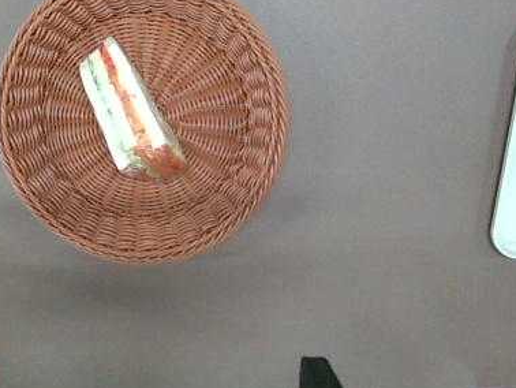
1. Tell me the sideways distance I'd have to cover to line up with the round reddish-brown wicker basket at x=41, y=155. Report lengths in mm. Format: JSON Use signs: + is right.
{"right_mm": -144}
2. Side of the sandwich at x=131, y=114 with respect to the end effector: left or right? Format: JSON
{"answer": "left"}
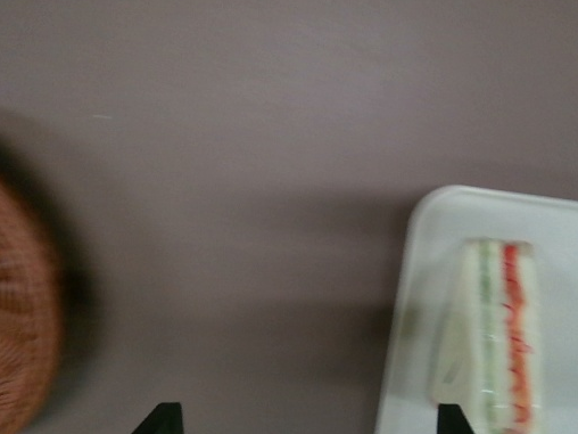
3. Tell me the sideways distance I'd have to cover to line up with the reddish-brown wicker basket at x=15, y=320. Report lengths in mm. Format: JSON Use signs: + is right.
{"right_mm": -261}
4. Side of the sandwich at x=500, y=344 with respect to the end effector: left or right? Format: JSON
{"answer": "right"}
